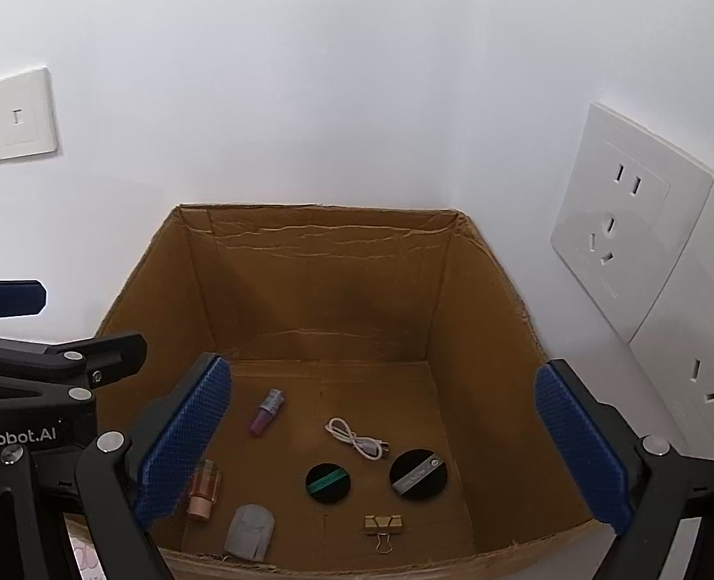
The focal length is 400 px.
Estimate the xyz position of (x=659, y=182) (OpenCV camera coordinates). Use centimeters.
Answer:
(12.1, -4.0, 12.1)

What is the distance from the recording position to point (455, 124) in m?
0.325

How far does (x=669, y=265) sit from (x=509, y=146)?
0.553 feet

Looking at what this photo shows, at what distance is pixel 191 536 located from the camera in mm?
291

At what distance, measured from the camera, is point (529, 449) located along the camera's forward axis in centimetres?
22.7

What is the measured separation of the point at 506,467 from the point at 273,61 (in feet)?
1.188

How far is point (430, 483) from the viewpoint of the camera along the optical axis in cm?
34.1

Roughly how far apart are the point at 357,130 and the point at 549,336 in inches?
8.99

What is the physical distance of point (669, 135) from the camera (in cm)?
11.5

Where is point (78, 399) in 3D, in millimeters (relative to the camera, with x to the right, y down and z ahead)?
(-75, 31, 85)

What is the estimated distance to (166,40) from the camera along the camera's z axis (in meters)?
0.249

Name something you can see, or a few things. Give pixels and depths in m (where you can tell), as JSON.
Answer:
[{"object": "purple tube", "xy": [267, 411], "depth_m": 0.398}, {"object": "pink bottle", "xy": [204, 490], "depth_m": 0.315}, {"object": "white cable", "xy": [357, 439]}, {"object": "grey tag", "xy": [249, 533], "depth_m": 0.293}, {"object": "open cardboard box", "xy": [315, 567]}, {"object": "gold binder clip", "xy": [383, 527], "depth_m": 0.307}]

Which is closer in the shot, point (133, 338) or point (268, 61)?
point (133, 338)

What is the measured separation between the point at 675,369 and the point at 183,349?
0.375 m

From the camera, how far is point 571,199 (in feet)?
0.609

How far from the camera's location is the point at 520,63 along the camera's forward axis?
0.224 meters

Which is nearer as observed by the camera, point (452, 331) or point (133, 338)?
point (133, 338)

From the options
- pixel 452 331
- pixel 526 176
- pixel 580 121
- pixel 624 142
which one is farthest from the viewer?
pixel 452 331
